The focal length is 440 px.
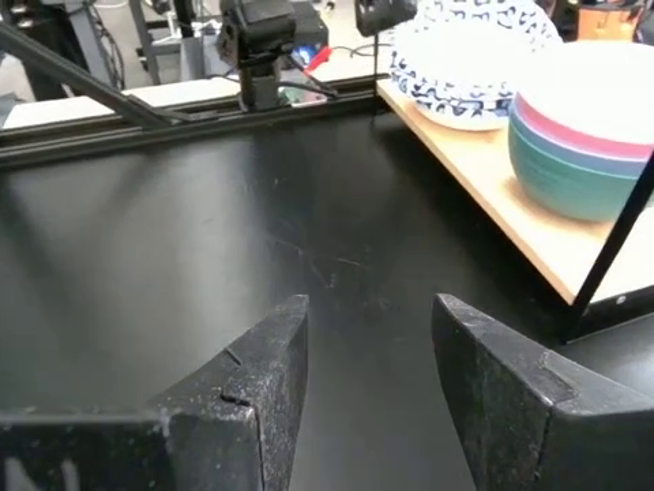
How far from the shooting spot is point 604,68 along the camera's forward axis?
0.367 meters

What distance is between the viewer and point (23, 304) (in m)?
0.385

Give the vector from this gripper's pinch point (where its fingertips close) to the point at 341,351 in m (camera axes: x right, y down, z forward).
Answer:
(-0.003, 0.062, 0.233)

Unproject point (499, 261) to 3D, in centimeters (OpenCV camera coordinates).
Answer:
(15.8, 1.4, 40.2)

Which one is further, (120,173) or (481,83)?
(120,173)

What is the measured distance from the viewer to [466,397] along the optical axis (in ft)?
0.286

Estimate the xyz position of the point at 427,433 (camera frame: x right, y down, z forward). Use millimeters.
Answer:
(67, 125, 294)

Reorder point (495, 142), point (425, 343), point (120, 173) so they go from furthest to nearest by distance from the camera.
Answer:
point (120, 173) > point (495, 142) > point (425, 343)

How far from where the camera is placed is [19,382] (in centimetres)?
33.2

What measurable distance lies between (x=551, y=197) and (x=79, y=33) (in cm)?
148.8

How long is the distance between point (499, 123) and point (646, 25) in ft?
10.571

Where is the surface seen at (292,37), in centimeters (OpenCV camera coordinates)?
(-4.2, -25.1, 54.0)

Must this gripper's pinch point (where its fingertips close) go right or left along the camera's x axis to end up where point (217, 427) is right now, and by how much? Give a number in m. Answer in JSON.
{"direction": "left", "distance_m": 0.025}

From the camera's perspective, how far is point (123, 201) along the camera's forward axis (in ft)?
1.594

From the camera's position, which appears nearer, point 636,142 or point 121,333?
point 636,142

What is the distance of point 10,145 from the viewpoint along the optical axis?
556 mm

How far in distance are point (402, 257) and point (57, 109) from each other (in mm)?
525

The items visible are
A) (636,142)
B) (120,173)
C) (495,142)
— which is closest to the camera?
(636,142)

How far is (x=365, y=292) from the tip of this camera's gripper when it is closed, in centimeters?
27.4

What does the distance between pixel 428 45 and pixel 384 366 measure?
33.9 cm

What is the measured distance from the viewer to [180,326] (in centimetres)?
36.3

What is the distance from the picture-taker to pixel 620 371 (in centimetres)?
31.8

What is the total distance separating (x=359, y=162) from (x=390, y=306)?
0.213 metres

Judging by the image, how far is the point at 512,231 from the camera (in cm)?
36.6

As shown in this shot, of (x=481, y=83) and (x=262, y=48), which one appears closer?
(x=481, y=83)

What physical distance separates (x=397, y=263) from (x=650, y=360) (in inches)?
8.19

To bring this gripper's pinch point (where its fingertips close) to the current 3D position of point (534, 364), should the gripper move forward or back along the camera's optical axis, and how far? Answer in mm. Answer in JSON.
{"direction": "back", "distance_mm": 37}
